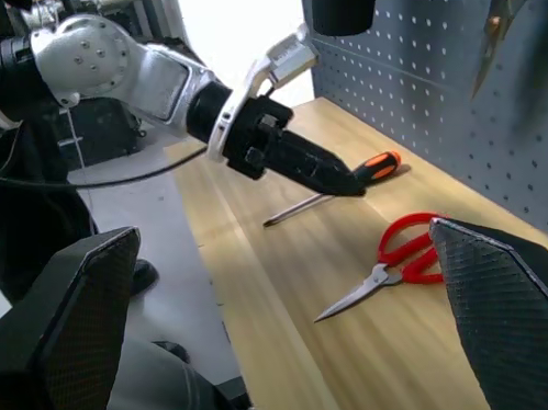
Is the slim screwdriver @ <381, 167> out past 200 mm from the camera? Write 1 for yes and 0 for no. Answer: 1
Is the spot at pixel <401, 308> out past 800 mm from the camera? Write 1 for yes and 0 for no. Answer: 0
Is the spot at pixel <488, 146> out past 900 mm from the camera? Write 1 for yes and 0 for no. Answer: 0
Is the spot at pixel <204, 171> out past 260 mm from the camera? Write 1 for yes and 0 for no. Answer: 1
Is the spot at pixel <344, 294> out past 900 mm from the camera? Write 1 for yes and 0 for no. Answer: 0
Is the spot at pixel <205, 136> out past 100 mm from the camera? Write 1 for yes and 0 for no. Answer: 1
